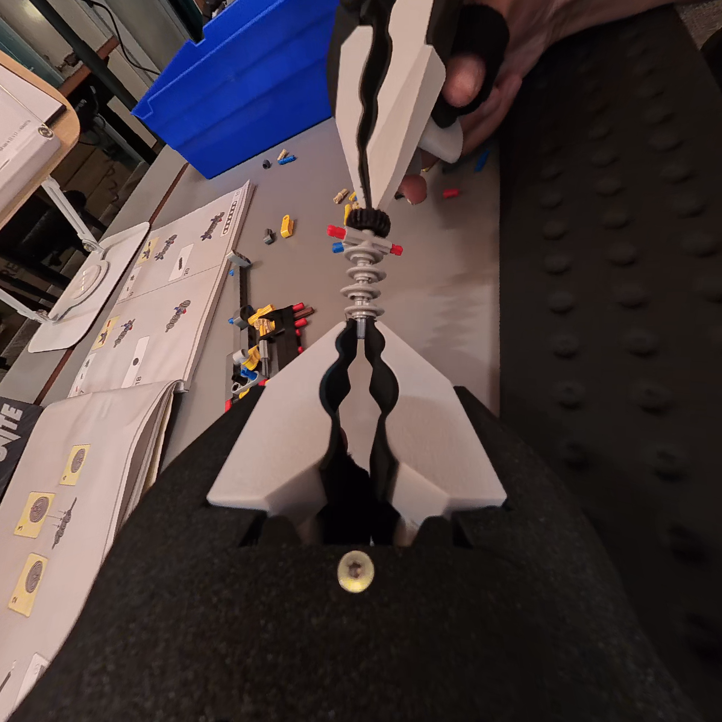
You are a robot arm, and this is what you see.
Prompt: I want to know how far the surface at (219, 412) is from the camera. (in millimetres) Tell me briefly.
Response: Around 223 mm.

Prompt: I want to know how far the surface at (681, 276) is from the camera. (in millimetres) Tell me briefly.
Response: I'd estimate 117 mm.

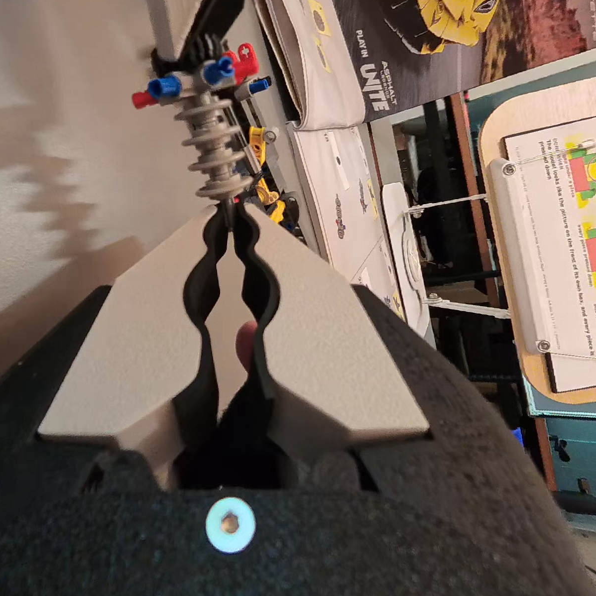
Prompt: I want to know how far the surface at (52, 139) is from the camera. (in millimetres) Tell me briefly.
Response: Around 114 mm.

Prompt: I want to know how far the surface at (175, 156) is from the camera. (in millimetres) Tell me briefly.
Response: I'd estimate 168 mm.

